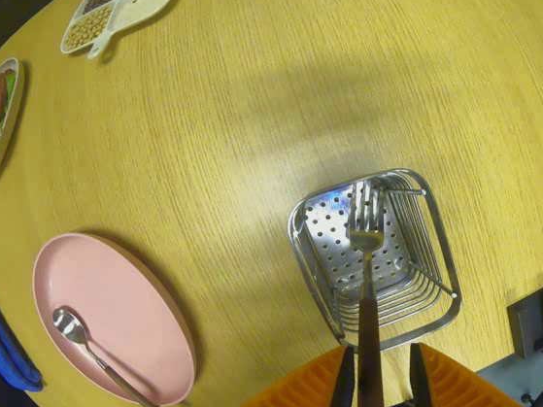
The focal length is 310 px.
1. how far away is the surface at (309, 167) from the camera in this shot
Roughly 0.258 m.
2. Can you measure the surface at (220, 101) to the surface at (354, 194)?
Roughly 0.153 m.
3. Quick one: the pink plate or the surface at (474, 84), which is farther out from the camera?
The pink plate.
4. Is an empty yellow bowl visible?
No.
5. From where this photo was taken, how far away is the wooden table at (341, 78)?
Roughly 0.254 m.
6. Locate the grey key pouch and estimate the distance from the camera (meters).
No grey key pouch in this image.
